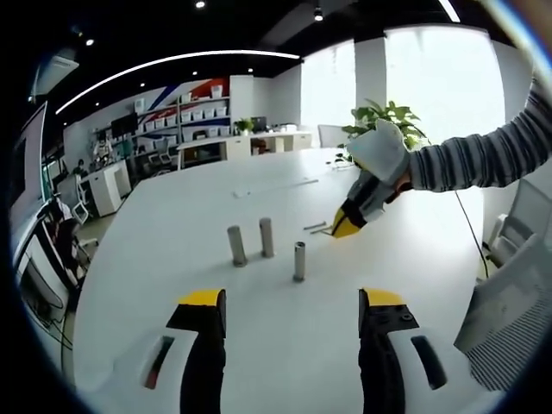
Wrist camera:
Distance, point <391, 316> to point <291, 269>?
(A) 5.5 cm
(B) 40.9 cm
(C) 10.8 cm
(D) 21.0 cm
D
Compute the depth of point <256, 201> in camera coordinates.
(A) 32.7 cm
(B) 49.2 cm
B
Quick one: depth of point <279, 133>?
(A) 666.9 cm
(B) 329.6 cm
B
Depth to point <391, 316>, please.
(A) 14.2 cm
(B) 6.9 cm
B
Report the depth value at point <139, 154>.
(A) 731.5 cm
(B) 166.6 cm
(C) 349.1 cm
C
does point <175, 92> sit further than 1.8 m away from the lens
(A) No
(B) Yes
B
